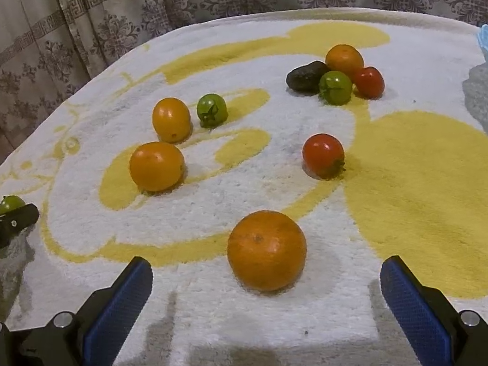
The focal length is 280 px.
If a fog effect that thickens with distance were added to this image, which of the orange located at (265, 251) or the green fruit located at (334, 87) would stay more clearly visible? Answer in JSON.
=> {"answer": "the orange"}
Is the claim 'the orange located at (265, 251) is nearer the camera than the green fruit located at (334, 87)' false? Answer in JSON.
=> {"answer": "no"}
